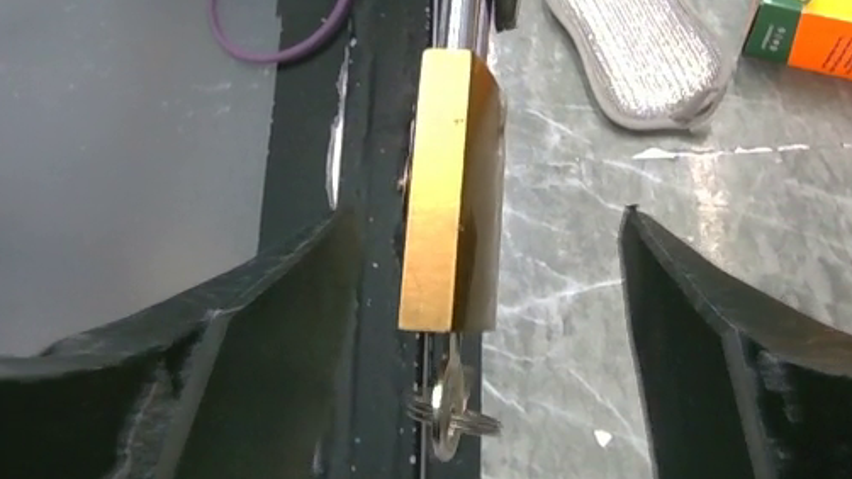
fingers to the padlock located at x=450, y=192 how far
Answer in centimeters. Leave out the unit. 4.7
